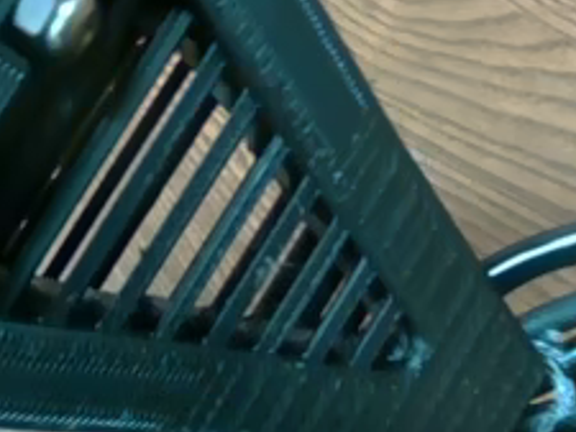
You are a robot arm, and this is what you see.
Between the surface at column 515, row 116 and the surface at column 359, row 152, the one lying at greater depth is the surface at column 515, row 116.
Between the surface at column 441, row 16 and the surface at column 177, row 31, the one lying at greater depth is the surface at column 441, row 16.
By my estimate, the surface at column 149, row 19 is 7 cm from the camera.
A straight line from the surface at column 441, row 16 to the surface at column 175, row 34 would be 35 cm long.
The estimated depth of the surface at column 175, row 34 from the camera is 7 cm.
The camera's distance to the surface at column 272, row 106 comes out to 8 cm.
